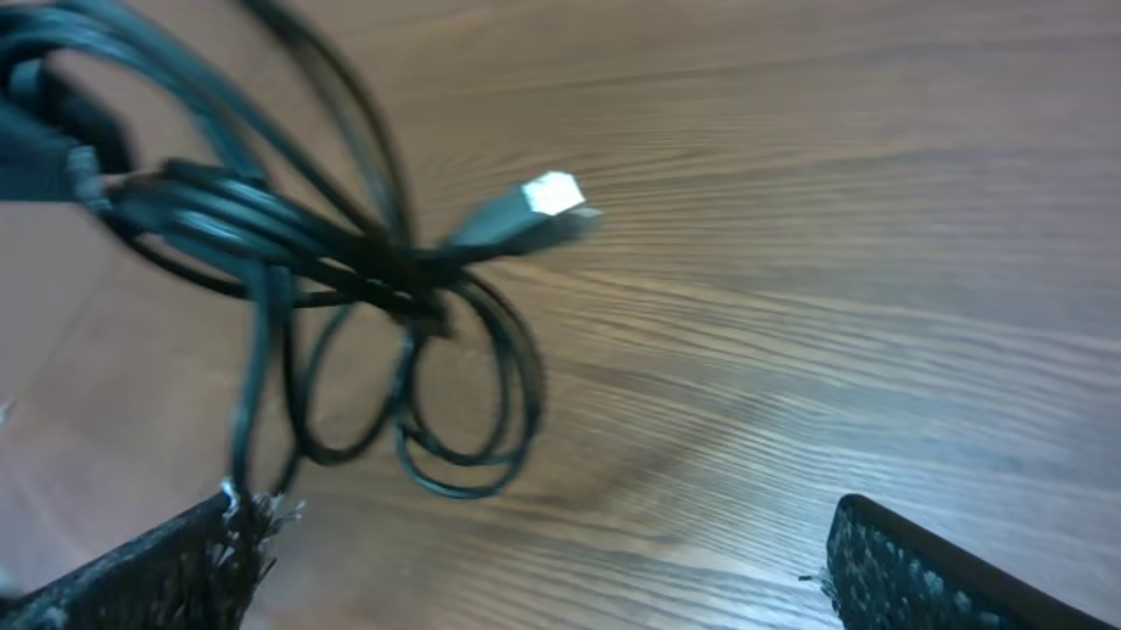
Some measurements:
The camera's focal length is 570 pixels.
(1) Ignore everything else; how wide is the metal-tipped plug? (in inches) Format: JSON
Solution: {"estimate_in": 0.8}
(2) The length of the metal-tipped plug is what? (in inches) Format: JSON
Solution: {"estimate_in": 1.7}
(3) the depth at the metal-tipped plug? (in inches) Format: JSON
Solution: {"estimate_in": 6.5}
